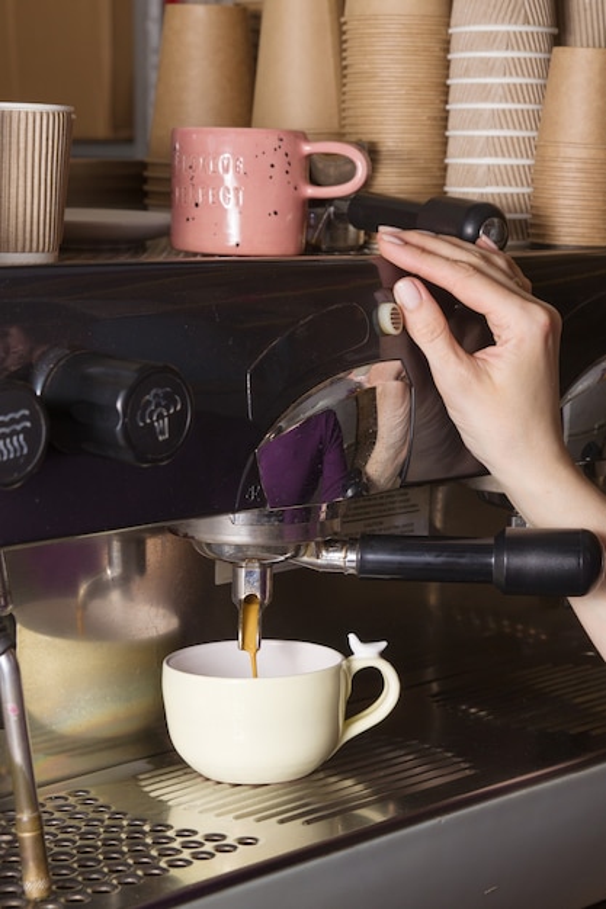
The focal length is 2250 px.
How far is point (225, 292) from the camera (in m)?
1.18
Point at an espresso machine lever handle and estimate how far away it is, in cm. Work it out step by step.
Location: (471, 559)
Endpoints: (297, 556), (602, 562)
Size in the image = sqrt((602 - 297)^2 + (562 - 556)^2) = 305 px
Physical size: about 17.1 cm
Distance from the camera = focal length * physical size / size in the image = 2250 * 17.1 / 305 = 126.1 cm
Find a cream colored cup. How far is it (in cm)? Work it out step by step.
Location: (265, 707)
Endpoints: (166, 716), (398, 696)
Size in the image = sqrt((398 - 166)^2 + (716 - 696)^2) = 233 px
Physical size: about 14.3 cm
Distance from the camera = focal length * physical size / size in the image = 2250 * 14.3 / 233 = 138.1 cm
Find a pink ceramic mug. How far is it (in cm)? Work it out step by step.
Location: (249, 189)
Endpoints: (173, 201), (369, 170)
Size in the image = sqrt((369 - 173)^2 + (201 - 170)^2) = 198 px
Physical size: about 11.7 cm
Distance from the camera = focal length * physical size / size in the image = 2250 * 11.7 / 198 = 133.0 cm
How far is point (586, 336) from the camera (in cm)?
138.3
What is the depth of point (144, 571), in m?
1.45
